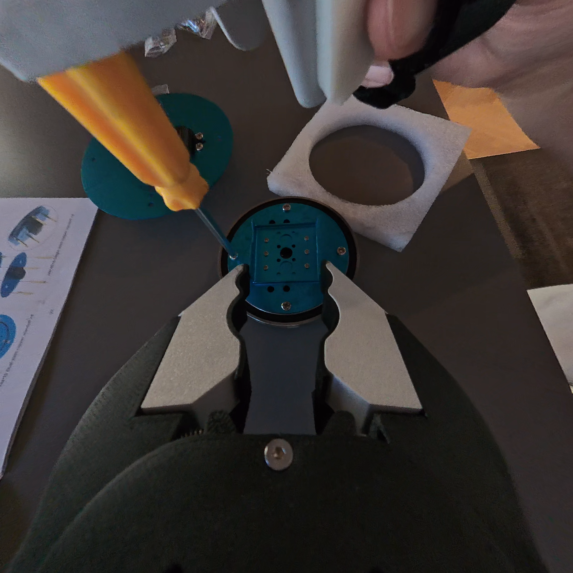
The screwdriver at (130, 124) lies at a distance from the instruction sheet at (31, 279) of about 0.229 m.
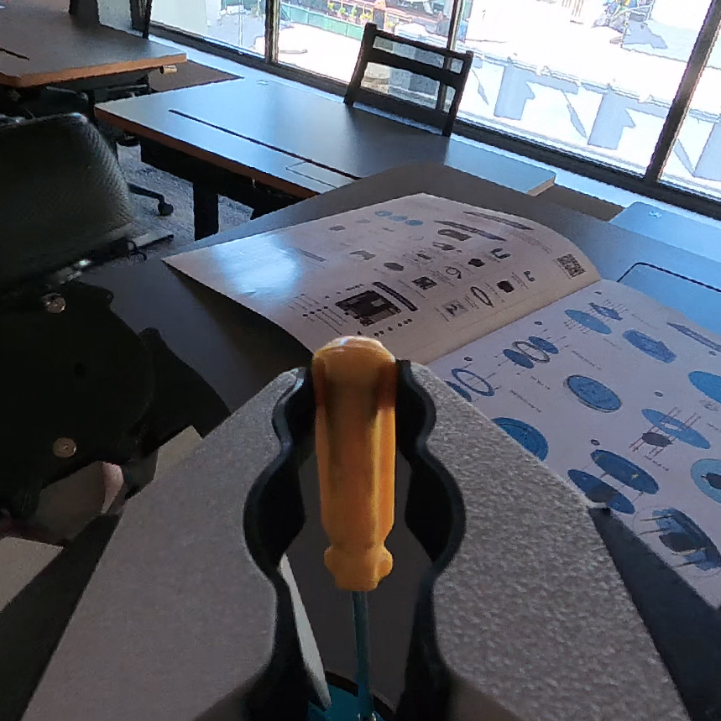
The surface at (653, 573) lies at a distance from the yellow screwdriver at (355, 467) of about 0.075 m.
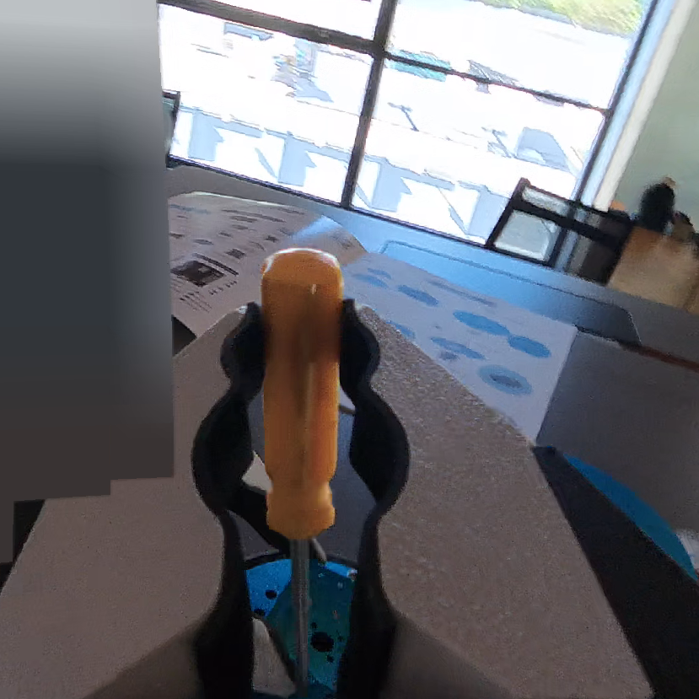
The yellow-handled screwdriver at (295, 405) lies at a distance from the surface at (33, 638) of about 0.082 m.
